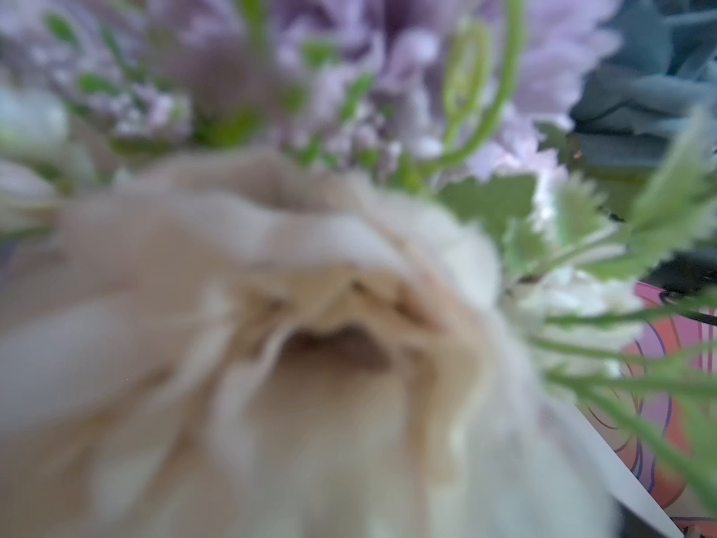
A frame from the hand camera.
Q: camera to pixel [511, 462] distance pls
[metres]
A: ~0.069 m
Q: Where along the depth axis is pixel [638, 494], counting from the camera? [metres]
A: ~0.507 m
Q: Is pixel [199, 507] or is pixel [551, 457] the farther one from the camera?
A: pixel [551, 457]
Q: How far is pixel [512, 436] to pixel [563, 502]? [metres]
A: ~0.018 m
